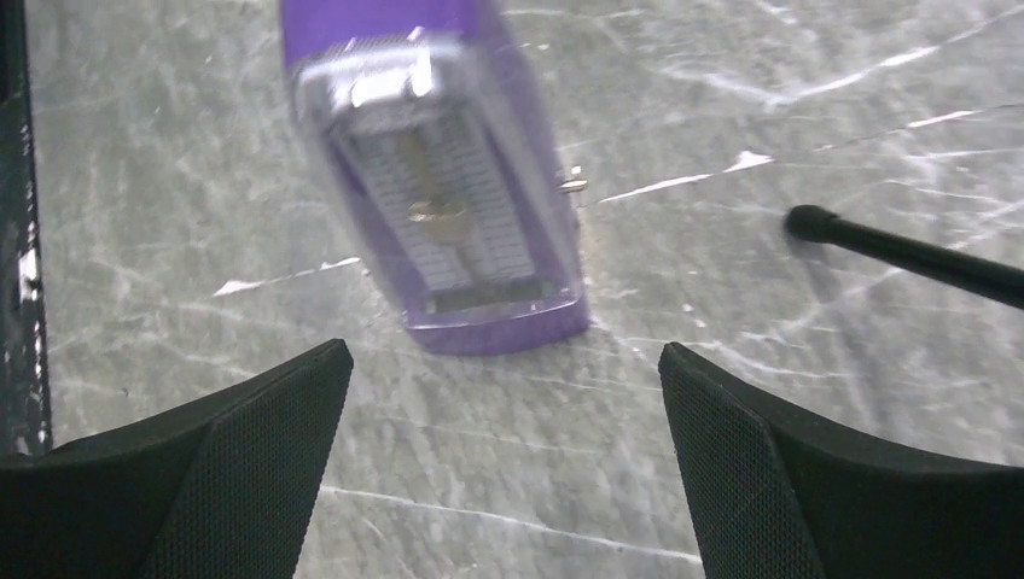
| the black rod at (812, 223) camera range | 10.3in |
